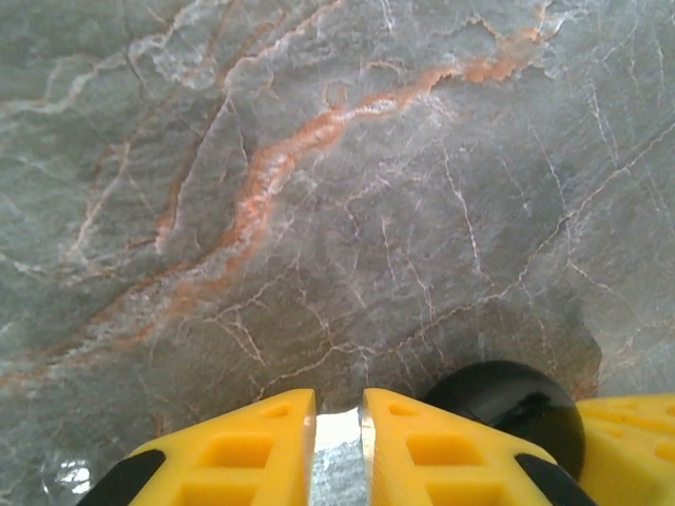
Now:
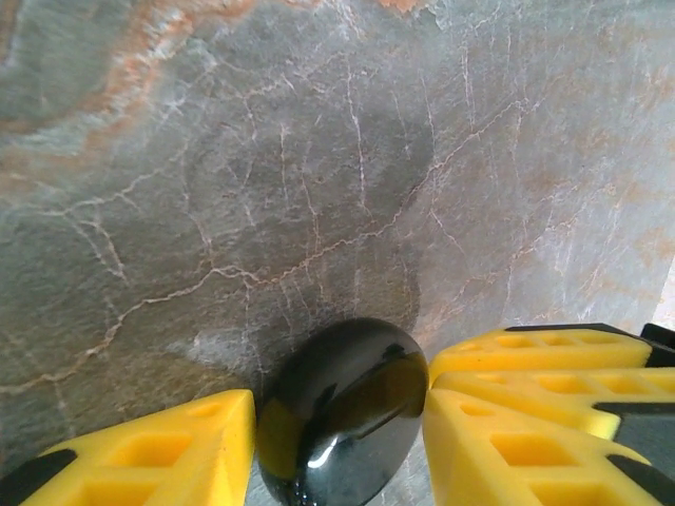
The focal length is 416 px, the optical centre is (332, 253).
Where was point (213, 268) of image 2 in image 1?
[332, 346]
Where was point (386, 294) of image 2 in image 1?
[520, 354]
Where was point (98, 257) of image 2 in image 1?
[242, 347]
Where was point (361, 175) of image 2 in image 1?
[472, 244]
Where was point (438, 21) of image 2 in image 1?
[547, 72]
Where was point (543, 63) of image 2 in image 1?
out of view
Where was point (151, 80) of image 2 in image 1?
[267, 212]
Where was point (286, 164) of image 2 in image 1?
[390, 250]
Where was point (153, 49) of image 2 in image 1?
[266, 188]
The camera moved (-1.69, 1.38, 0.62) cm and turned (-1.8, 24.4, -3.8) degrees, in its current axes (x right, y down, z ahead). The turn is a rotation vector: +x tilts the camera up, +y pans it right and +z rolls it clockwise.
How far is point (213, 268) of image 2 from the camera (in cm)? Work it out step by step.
Same point in image 1: (332, 346)
Lens distortion: small
Without the rotation = (332, 346) rotated by (1.8, -24.4, 3.8) degrees = (137, 334)
Disparity in x = 137 - 213 = -76 px
Pixels from centre = 137 - 332 = -195 px
Depth = (focal length · move right - pixels from centre · move ahead) / disparity = (416 · (-1.69) - (-195) · 0.62) / (-76) = (-703.04 - (-120.9)) / (-76) = -582.14 / (-76) = 7.7 cm
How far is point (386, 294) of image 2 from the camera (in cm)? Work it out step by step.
Same point in image 1: (520, 354)
Lens distortion: small
Without the rotation = (520, 354) rotated by (1.8, -24.4, 3.8) degrees = (325, 338)
Disparity in x = 325 - 386 = -61 px
Pixels from centre = 325 - 332 = -7 px
Depth = (focal length · move right - pixels from centre · move ahead) / disparity = (416 · (-1.69) - (-7) · 0.62) / (-61) = (-703.04 - (-4.34)) / (-61) = -698.7 / (-61) = 11.5 cm
